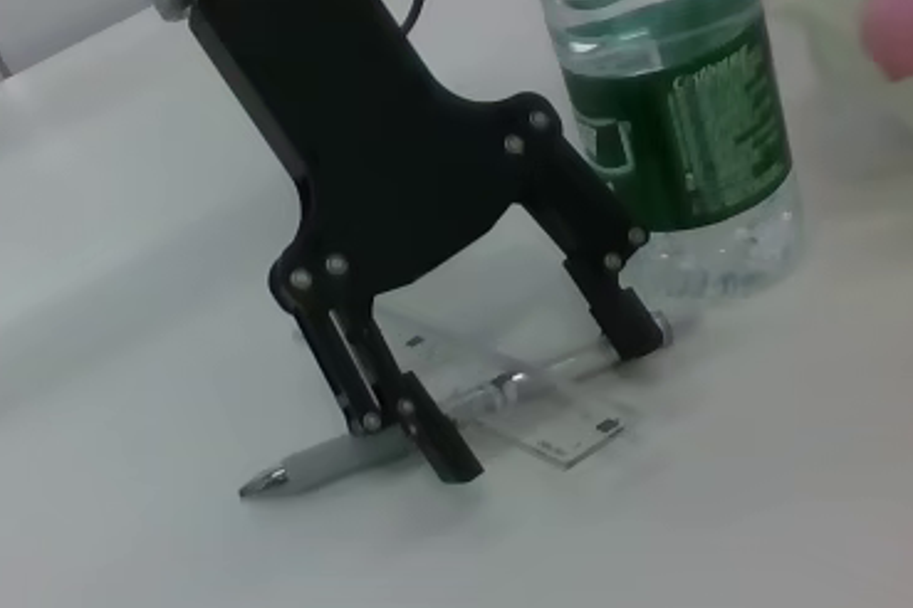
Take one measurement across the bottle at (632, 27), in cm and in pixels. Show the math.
Actual size: about 5.8 cm
Endpoints: (549, 43), (761, 4)
Size in the image = sqrt((761 - 549)^2 + (43 - 4)^2) = 216 px
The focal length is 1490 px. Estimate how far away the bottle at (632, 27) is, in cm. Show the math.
Distance = focal length * actual size / size in the image = 1490 * 5.8 / 216 = 40.0 cm
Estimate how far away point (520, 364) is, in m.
0.46
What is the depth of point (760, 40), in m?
0.42
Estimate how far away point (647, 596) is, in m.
0.38
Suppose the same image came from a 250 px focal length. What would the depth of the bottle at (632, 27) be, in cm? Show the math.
Distance = focal length * actual size / size in the image = 250 * 5.8 / 216 = 6.7 cm
